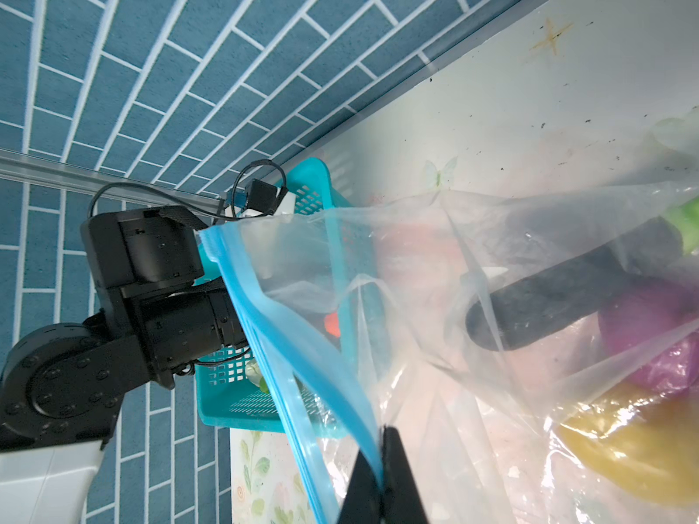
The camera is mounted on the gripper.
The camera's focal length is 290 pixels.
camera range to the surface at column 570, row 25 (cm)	25.5
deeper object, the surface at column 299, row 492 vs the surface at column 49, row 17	surface at column 299, row 492
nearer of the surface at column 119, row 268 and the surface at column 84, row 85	surface at column 119, row 268
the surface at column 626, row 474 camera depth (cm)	18.1
